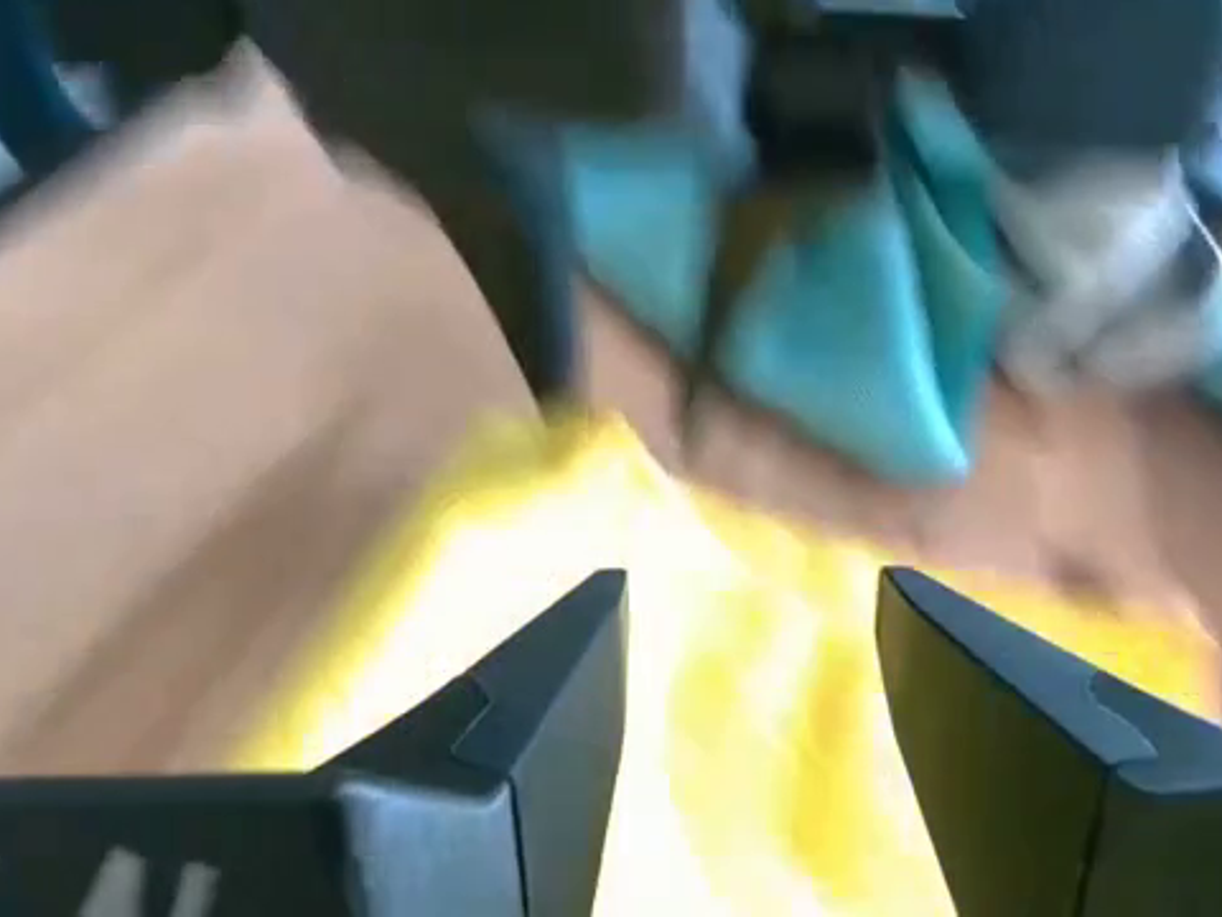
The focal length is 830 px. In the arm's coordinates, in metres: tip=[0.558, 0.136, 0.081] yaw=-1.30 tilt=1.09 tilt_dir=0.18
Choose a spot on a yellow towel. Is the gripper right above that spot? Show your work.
Yellow towel: at (767, 826)
Going straight down, the gripper lands at: (661, 810)
Error right in the image ≈ 0.023 m
Error up in the image ≈ -0.002 m
Image right, in the arm's axes = (cos(yaw), sin(yaw)) = (cos(-1.30), sin(-1.30)) = (0.267, -0.964)
Image up, in the arm's axes = (-sin(yaw), cos(yaw)) = (0.964, 0.267)
Move = error right × image right + error up × image up = 0.023 × (0.267, -0.964) + (-0.002) × (0.964, 0.267) = (0.004, -0.023) m
Target = tip + move = (0.558, 0.136) + (0.004, -0.023) = (0.562, 0.113) m
Distance to move = √(0.004² + (-0.023)²) = 0.023 m
Lined up (within 0.02 m)? 0.023 ≥ 0.02, so no
